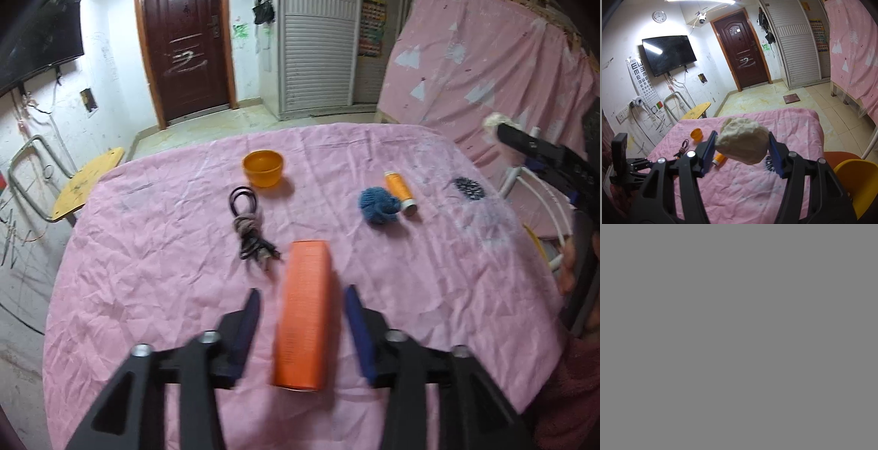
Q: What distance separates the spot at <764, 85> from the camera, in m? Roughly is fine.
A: 2.6 m
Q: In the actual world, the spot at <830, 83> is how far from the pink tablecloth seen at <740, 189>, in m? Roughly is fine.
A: 2.3 m
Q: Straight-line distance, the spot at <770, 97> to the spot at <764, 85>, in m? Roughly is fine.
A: 0.7 m
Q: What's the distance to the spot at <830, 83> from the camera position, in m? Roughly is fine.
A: 1.5 m
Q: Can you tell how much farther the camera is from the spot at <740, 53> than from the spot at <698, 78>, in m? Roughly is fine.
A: 0.6 m
